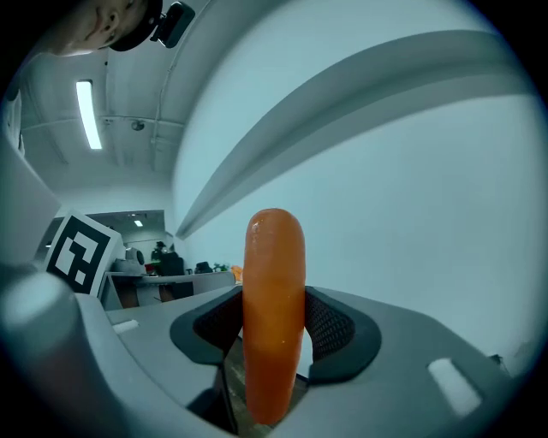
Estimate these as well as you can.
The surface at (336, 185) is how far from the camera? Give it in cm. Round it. 38
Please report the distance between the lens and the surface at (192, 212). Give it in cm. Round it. 130
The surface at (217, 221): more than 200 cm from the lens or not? no
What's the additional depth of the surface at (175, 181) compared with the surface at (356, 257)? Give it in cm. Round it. 145
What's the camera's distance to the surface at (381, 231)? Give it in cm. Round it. 30
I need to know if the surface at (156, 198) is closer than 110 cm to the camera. no
